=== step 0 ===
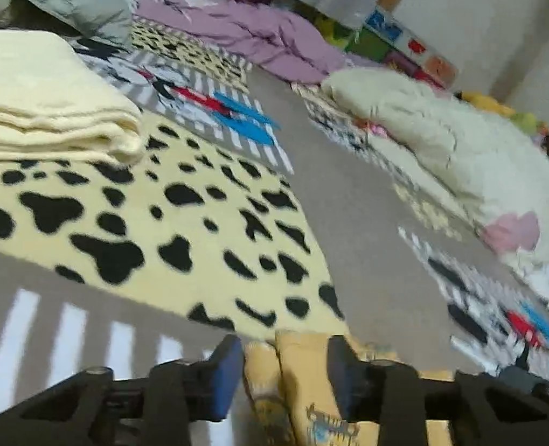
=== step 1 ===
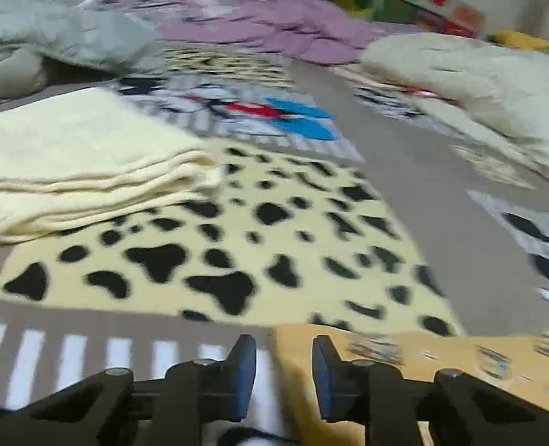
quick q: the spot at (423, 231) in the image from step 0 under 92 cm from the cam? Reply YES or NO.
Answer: YES
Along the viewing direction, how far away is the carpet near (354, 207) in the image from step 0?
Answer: 49.6 cm
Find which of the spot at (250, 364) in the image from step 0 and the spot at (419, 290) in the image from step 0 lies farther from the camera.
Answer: The spot at (419, 290) in the image from step 0
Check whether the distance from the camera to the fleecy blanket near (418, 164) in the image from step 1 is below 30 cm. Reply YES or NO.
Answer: NO
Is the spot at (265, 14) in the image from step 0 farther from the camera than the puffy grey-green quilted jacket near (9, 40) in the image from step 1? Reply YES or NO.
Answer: YES
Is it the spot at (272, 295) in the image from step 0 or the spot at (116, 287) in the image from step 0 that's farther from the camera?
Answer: The spot at (272, 295) in the image from step 0
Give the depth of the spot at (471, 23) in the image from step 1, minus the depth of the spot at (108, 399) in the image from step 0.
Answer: 139.1 cm
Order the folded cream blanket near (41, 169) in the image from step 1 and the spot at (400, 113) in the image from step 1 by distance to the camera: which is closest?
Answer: The folded cream blanket near (41, 169) in the image from step 1
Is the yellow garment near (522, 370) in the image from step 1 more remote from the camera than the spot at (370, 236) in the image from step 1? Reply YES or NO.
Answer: NO
